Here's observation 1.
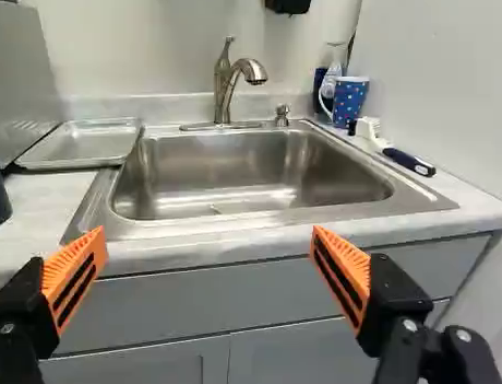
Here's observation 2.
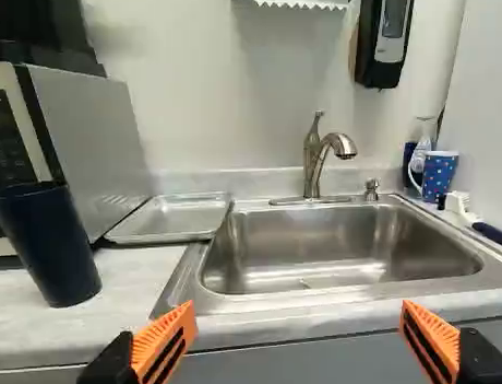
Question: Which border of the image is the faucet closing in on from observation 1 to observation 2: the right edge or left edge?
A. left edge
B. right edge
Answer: B

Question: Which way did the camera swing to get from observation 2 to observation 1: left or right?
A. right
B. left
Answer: A

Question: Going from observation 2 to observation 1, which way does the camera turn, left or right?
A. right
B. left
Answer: A

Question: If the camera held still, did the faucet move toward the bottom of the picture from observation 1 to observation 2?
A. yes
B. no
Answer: A

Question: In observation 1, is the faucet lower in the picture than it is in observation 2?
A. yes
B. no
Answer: B

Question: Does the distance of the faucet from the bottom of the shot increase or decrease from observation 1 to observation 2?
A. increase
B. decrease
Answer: B

